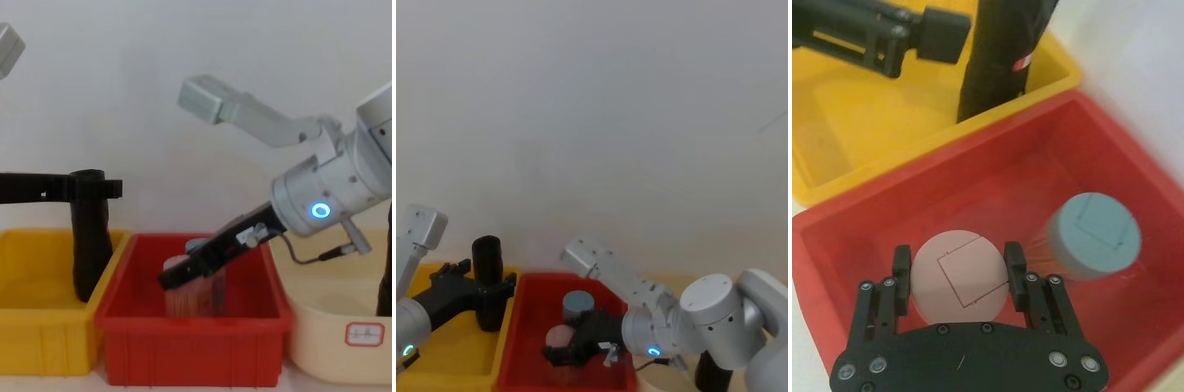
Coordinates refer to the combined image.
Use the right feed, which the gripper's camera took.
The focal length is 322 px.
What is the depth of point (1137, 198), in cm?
23.7
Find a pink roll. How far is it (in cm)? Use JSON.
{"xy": [956, 278], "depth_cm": 16.5}
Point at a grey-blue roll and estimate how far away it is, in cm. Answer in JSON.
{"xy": [1093, 233], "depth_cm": 18.5}
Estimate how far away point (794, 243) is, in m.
0.182
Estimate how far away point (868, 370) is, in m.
0.100
